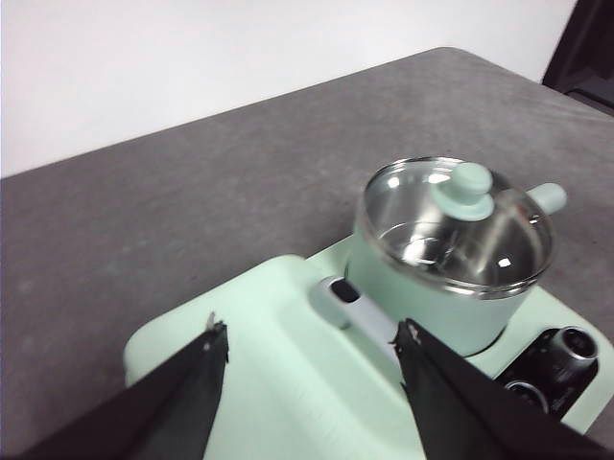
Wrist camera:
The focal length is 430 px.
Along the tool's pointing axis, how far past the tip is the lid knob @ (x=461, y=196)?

21.9 centimeters

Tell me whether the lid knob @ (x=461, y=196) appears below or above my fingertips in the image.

above

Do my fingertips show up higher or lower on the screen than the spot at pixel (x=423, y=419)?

higher

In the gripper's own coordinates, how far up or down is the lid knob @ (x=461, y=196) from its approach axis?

2.2 centimeters down

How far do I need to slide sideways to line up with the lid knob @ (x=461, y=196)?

11.2 centimeters right

